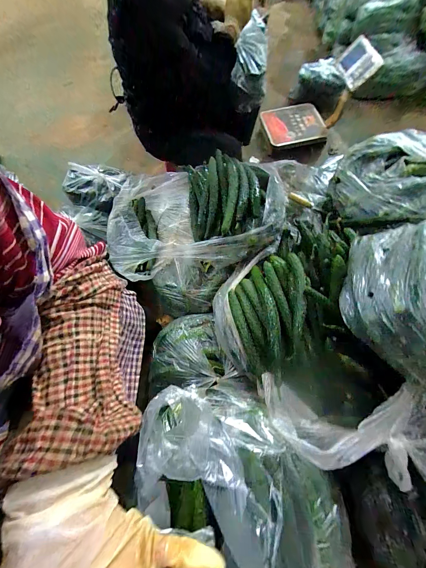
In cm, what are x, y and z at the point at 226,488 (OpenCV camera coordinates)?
(2.1, 31.0, 37.9)

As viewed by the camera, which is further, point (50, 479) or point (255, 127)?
point (255, 127)

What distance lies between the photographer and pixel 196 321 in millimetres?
801

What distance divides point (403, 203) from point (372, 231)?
0.12 meters

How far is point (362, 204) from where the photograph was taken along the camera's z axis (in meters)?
0.75

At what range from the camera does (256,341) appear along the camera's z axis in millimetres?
655

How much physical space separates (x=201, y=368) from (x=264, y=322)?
237 mm

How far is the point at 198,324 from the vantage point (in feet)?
2.60

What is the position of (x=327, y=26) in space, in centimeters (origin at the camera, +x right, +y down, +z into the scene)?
(88.1, -198.6, 192.6)

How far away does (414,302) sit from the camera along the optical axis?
1.588ft

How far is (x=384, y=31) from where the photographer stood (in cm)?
158.6

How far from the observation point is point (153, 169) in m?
1.62

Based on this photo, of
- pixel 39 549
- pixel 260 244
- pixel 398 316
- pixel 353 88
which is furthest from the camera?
pixel 353 88

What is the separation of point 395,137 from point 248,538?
1041mm

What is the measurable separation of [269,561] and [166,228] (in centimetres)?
89.8

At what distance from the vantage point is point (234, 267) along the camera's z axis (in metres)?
0.83

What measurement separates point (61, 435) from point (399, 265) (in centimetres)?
62.6

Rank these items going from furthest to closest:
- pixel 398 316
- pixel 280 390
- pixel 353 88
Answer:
1. pixel 353 88
2. pixel 280 390
3. pixel 398 316

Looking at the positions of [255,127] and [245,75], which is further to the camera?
[255,127]

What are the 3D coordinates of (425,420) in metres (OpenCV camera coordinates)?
(0.426, 0.274, 0.502)

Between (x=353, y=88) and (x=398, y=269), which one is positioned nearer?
(x=398, y=269)

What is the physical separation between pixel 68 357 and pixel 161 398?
0.717ft

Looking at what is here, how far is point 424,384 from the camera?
1.622 ft
